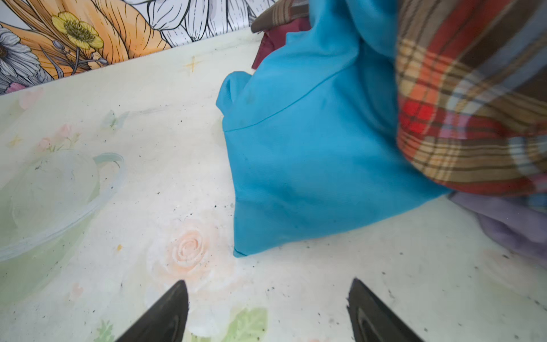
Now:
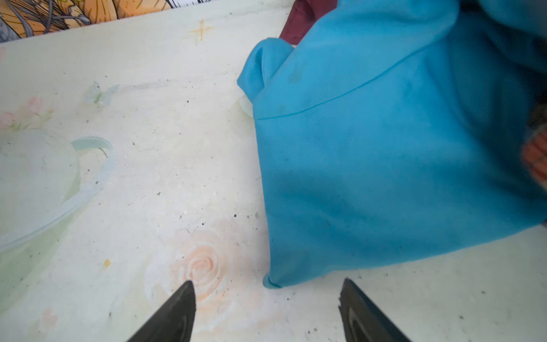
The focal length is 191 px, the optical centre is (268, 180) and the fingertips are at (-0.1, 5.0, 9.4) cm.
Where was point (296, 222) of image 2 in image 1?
[258, 207]
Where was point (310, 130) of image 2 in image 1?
[262, 137]
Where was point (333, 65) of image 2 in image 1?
[275, 89]
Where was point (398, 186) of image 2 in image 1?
[327, 174]
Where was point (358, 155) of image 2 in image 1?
[296, 152]
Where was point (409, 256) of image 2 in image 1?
[342, 227]
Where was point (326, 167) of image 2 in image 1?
[273, 163]
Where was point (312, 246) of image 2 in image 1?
[268, 222]
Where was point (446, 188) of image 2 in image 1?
[363, 173]
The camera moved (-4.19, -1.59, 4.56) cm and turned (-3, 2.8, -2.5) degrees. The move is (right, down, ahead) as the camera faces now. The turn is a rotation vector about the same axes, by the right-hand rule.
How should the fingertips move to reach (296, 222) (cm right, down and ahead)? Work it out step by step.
Same point in image 1: (258, 207)
Lens distortion: small
Without the rotation = (258, 207) rotated by (3, -2.8, 2.5) degrees = (248, 196)
Parallax in x = 248 - 296 = -48 px
Pixels from centre = 248 - 268 = -20 px
Depth = (focal length * move right - pixels from centre * move ahead) / parallax = (191 * (-4.19) - (-20) * 4.56) / (-48) = (-800.29 - (-91.2)) / (-48) = -709.09 / (-48) = 14.8 cm
Right of the camera ≈ 2.2 cm
Down from the camera ≈ 3.0 cm
From the fingertips = (right, down, depth) - fingertips = (2.2, 3.0, 14.8) - (-0.1, 5.0, 9.4) = (2.3, -2.0, 5.4) cm
Would the fingertips close on that exact spot? no
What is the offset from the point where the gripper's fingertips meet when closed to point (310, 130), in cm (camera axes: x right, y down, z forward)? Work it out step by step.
Same point in image 1: (262, 137)
Lens distortion: small
Without the rotation = (262, 137) rotated by (3, -2.8, 2.5) degrees = (255, 126)
Parallax in x = 255 - 310 = -55 px
Pixels from centre = 255 - 268 = -13 px
Depth = (focal length * move right - pixels from centre * move ahead) / parallax = (191 * (-4.19) - (-13) * 4.56) / (-55) = (-800.29 - (-59.28)) / (-55) = -741.01 / (-55) = 13.5 cm
Right of the camera ≈ 3.0 cm
Down from the camera ≈ -3.3 cm
From the fingertips = (right, down, depth) - fingertips = (3.0, -3.3, 13.5) - (-0.1, 5.0, 9.4) = (3.1, -8.3, 4.1) cm
Would the fingertips close on that exact spot? no
